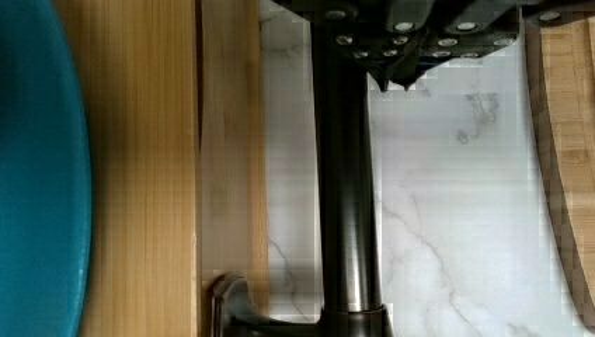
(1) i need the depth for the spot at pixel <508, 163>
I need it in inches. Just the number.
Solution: 9.1
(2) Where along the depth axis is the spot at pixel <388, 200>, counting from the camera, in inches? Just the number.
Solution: 9.2
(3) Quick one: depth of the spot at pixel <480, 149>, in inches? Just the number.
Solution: 9.1
